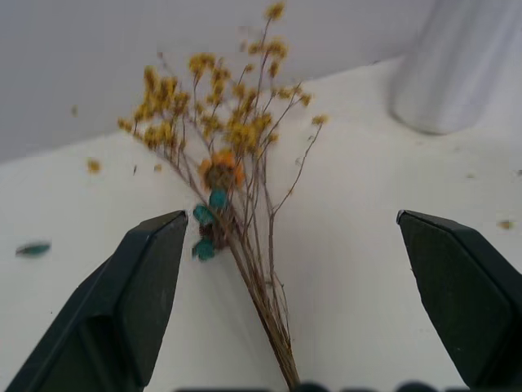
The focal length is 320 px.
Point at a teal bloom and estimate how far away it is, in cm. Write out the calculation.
Pixel: (204, 249)
Edge pixels: (192, 255), (213, 245)
Apparent span = √((213 - 192)² + (255 - 245)²) = 23 px
True span ≈ 1.6 cm
Distance from the camera = focal length × true span / apparent span = 320 × 1.6 / 23 = 22.3 cm
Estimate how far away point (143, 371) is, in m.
0.070
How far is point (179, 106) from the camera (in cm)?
28.8
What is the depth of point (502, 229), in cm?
23.1
